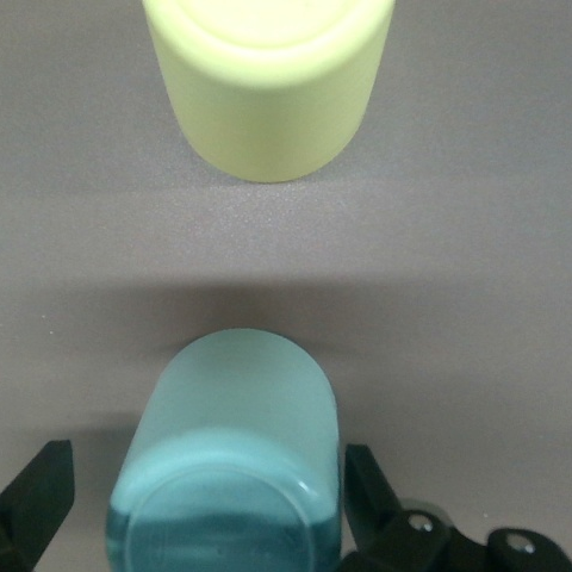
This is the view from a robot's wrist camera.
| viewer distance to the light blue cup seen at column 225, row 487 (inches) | 4.0 |
